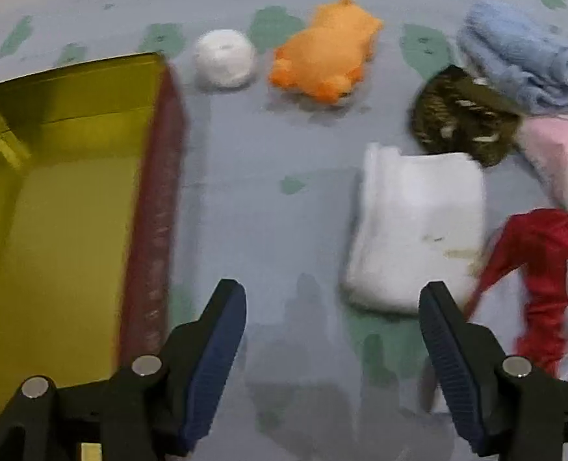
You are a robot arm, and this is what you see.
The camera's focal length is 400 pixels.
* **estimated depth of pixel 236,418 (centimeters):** 17
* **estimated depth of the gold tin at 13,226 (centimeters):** 23
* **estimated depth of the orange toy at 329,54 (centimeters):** 21
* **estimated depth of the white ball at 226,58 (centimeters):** 24
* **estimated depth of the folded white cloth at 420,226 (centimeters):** 18
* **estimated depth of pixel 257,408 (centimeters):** 17
